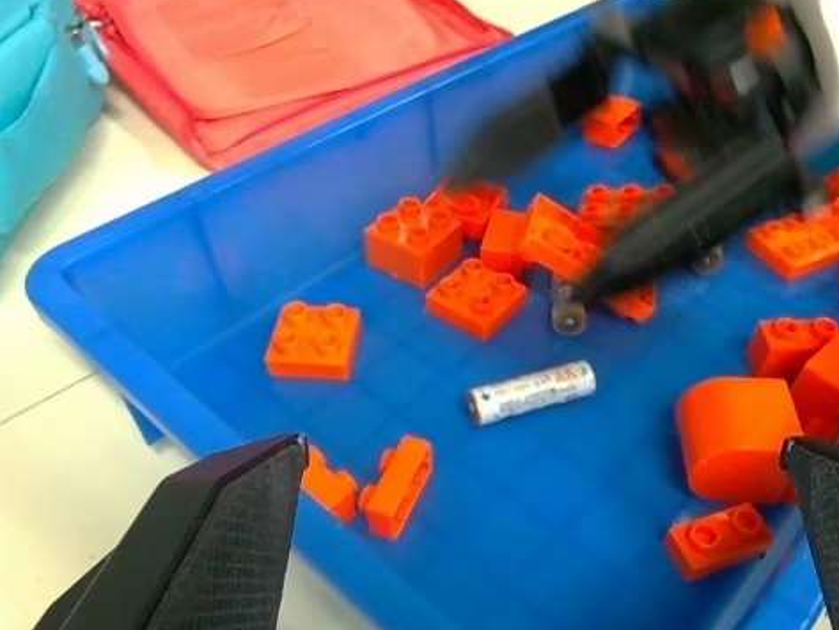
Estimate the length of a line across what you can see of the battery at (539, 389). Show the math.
Physical span: about 4.8 cm
Edge pixels: (468, 410), (593, 374)
Apparent span = sqrt((593 - 468)^2 + (410 - 374)^2) = 130 px
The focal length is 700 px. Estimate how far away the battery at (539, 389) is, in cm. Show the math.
Distance from the camera = focal length * physical span / apparent span = 700 * 4.8 / 130 = 25.8 cm
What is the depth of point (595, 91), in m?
0.241
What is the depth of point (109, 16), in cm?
42.4
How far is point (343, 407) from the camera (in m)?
0.257
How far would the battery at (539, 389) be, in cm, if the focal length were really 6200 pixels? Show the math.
Distance from the camera = focal length * physical span / apparent span = 6200 * 4.8 / 130 = 228.9 cm
